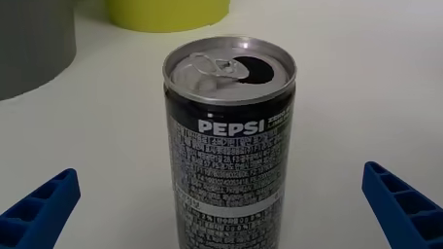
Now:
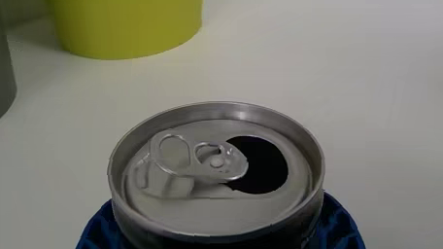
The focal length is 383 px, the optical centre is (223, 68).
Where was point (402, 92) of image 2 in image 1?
[397, 68]
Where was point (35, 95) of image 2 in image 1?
[91, 55]
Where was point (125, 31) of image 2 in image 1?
[166, 8]
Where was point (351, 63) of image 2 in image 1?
[356, 45]
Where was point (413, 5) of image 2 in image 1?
[419, 3]
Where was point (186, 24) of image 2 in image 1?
[216, 7]
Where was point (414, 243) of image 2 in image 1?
[387, 166]
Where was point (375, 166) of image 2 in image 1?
[365, 117]
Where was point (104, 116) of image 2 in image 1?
[148, 72]
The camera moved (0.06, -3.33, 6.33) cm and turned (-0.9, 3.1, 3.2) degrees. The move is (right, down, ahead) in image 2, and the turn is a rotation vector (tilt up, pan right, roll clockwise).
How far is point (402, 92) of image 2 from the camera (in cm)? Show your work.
Match in image 1: (397, 68)
Lens distortion: small
With the camera's turn undone = (397, 68) rotated by (0.9, -3.1, -3.2) degrees = (372, 53)
Shift in y = 53 - 92 = -39 px
Pixels from centre = 53 - 68 = -15 px
Depth = (focal length * move down - pixels from centre * move ahead) / shift = (383 * (-3.33) - (-15) * 6.33) / (-39) = (-1275.39 - (-94.95)) / (-39) = -1180.44 / (-39) = 30.3 cm
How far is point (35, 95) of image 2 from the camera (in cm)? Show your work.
Match in image 1: (91, 55)
Lens distortion: small
With the camera's turn undone = (91, 55) rotated by (0.9, -3.1, -3.2) degrees = (67, 57)
Shift in y = 57 - 95 = -38 px
Pixels from centre = 57 - 68 = -11 px
Depth = (focal length * move down - pixels from centre * move ahead) / shift = (383 * (-3.33) - (-11) * 6.33) / (-38) = (-1275.39 - (-69.63)) / (-38) = -1205.76 / (-38) = 31.7 cm
